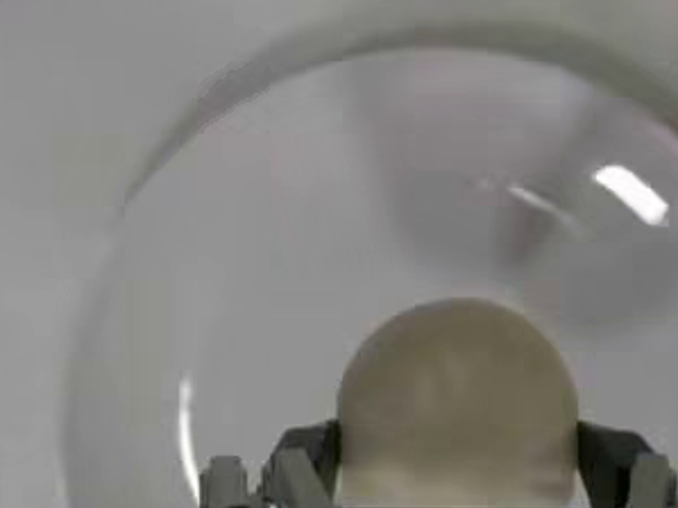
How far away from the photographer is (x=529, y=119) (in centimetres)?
30.3

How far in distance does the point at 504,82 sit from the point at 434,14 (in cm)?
4.7

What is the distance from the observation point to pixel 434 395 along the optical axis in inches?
8.45

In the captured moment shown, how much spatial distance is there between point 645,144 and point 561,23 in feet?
0.211

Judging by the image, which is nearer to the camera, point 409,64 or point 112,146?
point 409,64

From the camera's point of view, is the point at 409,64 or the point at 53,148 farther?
the point at 53,148

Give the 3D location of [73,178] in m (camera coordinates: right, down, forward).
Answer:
(-0.113, -0.033, 0.335)

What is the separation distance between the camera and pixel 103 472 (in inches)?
13.14

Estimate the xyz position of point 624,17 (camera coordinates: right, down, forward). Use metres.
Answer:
(0.125, -0.103, 0.312)

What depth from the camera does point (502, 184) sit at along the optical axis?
31.4 cm

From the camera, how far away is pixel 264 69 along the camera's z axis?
32.6cm

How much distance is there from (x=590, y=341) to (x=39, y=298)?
0.800 ft

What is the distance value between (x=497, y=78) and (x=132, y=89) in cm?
15.6

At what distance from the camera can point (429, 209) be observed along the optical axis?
1.047 ft

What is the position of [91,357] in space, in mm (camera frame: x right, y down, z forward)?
(-103, 44, 328)

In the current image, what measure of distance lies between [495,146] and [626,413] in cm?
13.5

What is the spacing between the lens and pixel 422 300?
0.325m

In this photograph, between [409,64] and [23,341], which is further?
[23,341]

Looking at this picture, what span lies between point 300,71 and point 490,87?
83 millimetres

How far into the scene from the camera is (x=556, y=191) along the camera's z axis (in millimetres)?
312

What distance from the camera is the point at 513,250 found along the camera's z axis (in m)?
0.319
